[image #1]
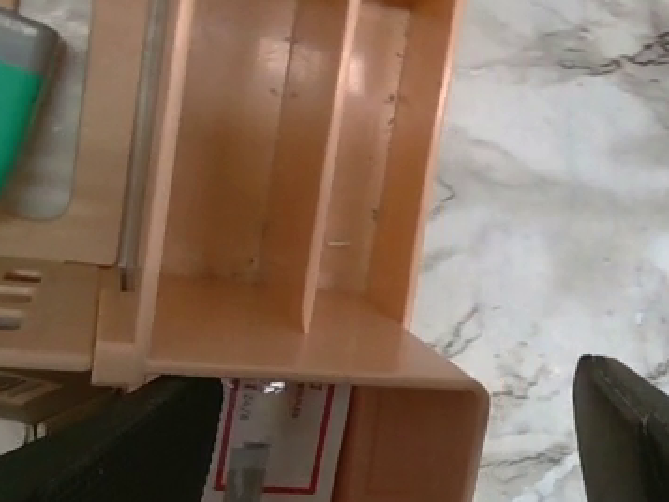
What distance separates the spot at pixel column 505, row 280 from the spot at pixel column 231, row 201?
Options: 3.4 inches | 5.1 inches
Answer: 3.4 inches
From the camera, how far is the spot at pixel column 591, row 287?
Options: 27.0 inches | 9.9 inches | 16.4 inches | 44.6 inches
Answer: 9.9 inches
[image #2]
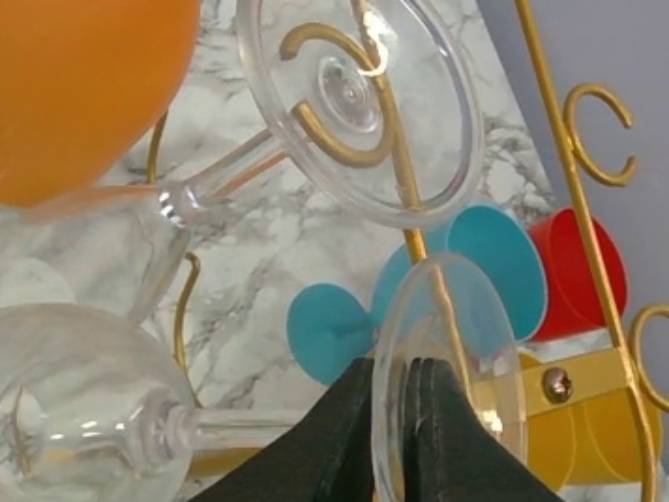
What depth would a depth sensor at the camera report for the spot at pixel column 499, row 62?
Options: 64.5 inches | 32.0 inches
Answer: 32.0 inches
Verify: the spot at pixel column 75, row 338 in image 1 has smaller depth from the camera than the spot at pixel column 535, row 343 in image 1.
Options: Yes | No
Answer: Yes
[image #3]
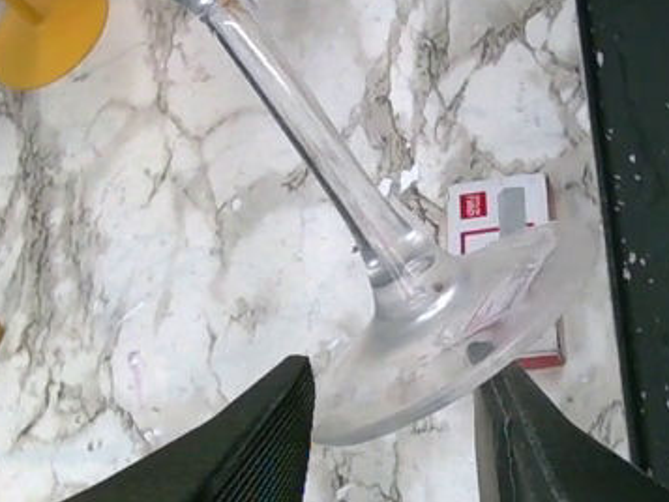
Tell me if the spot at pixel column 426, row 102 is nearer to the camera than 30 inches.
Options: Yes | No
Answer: Yes
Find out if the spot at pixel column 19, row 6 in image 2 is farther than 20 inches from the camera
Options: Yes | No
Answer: No
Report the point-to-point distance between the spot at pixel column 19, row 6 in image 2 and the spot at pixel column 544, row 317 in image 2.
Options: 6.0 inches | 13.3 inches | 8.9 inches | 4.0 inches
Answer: 13.3 inches
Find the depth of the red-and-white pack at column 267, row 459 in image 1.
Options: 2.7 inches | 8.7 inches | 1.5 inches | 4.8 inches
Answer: 8.7 inches
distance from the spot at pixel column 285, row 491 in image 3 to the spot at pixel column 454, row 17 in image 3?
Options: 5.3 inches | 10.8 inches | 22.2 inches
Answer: 10.8 inches
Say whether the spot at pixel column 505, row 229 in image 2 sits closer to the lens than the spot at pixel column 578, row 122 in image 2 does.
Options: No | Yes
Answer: Yes
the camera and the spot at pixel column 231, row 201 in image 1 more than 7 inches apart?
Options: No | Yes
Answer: Yes
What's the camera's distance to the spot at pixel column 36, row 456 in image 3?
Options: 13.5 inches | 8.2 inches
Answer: 13.5 inches
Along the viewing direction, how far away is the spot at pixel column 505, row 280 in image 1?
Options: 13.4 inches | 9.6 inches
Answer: 9.6 inches
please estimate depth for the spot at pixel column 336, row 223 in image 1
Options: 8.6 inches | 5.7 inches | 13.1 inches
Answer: 8.6 inches
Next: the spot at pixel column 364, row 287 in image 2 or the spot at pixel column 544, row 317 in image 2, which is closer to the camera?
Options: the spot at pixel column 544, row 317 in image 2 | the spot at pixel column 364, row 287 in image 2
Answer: the spot at pixel column 544, row 317 in image 2
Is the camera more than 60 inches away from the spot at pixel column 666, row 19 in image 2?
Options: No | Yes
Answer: No
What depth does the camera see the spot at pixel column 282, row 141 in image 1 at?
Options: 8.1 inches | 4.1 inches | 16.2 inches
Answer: 8.1 inches
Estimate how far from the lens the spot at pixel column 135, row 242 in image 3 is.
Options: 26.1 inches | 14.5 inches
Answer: 14.5 inches
